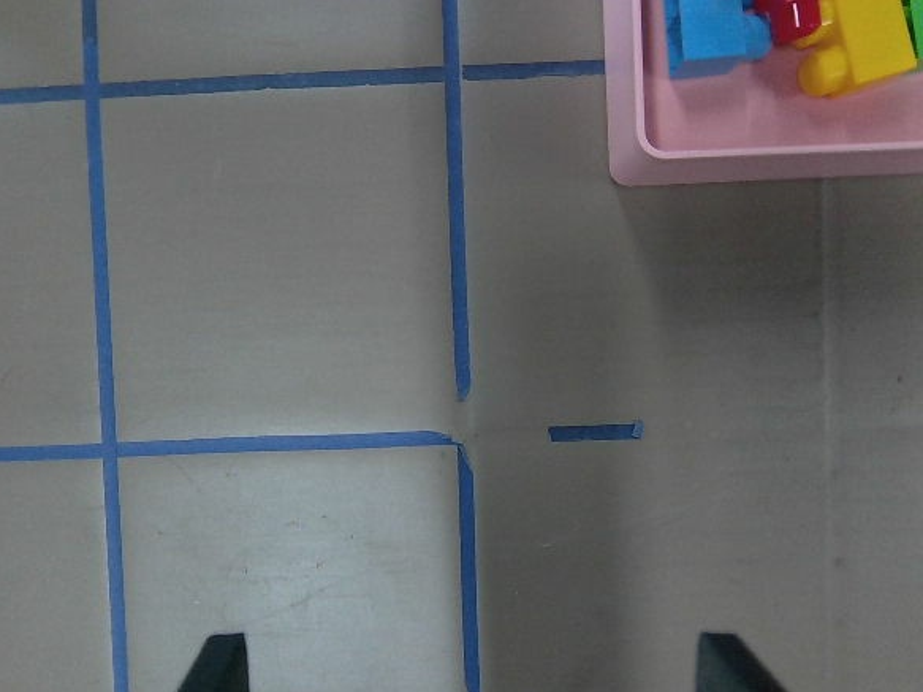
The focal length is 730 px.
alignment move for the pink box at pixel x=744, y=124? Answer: right: 195 mm, up: 187 mm
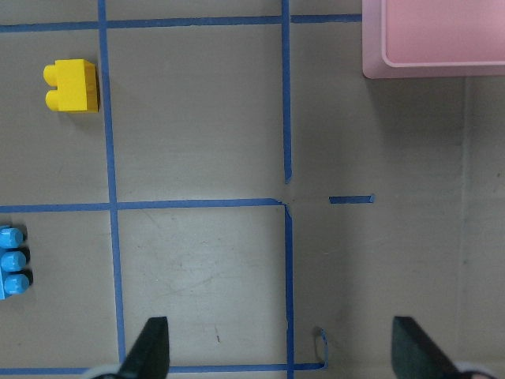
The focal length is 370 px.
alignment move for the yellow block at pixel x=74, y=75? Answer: left: 240 mm, up: 167 mm
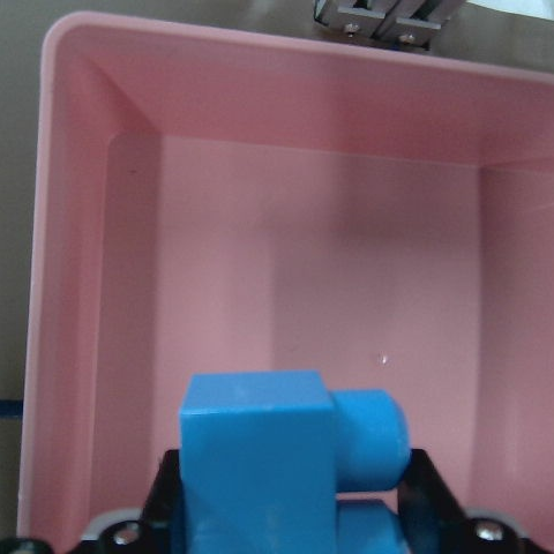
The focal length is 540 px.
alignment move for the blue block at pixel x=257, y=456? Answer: left: 12 mm, up: 21 mm
